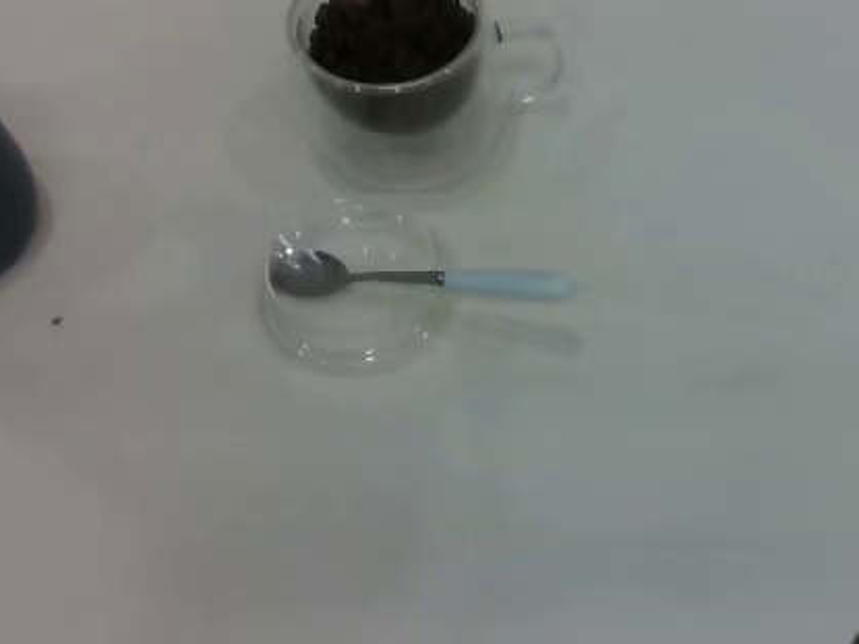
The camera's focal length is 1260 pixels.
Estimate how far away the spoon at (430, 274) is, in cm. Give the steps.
Real size ≈ 13.2 cm
Endpoints: (269, 273), (565, 275)
Size in the image = sqrt((565 - 269)^2 + (275 - 273)^2) = 296 px
Depth = focal length * real size / size in the image = 1260 * 13.2 / 296 = 56.2 cm
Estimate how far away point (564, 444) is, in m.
0.53
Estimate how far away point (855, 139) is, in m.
0.62
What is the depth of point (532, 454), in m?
0.52
